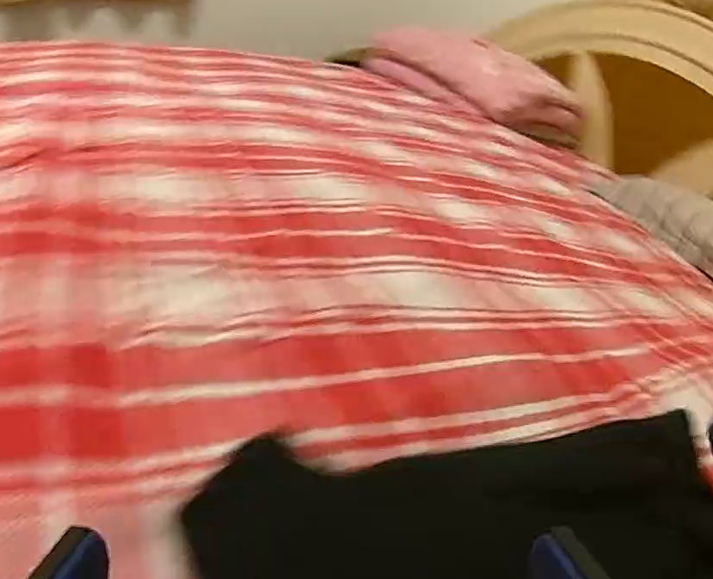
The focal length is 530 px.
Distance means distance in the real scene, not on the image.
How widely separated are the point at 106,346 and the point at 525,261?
1.297ft

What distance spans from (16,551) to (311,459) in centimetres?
12.7

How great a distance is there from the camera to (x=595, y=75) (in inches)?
52.25

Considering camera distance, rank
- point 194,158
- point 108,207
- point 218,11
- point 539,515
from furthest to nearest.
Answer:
point 218,11, point 194,158, point 108,207, point 539,515

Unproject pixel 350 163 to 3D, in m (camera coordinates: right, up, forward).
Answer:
(-0.005, 0.144, 0.592)

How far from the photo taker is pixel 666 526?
0.720 ft

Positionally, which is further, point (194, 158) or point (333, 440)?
point (194, 158)

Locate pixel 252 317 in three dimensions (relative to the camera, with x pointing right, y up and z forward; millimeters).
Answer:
(-59, -15, 296)

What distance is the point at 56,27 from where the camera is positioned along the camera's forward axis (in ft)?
5.401

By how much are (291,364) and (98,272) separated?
13.3 cm

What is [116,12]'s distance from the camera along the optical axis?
173.4cm

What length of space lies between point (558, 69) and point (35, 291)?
1.588 meters

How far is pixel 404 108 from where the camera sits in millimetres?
1032

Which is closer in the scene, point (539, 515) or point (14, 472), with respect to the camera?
point (14, 472)

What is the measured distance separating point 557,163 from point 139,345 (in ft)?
3.275

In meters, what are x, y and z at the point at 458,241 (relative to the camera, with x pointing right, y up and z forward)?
(0.095, 0.046, 0.486)

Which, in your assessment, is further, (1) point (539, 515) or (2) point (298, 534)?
(1) point (539, 515)

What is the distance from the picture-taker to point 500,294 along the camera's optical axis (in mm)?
417

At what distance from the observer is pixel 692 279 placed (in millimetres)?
709

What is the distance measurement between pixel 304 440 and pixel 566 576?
15.5cm

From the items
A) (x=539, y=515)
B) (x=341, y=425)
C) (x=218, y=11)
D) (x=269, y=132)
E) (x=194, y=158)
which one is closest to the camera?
(x=539, y=515)

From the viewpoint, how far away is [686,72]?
1.061m

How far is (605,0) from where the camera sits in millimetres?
1259
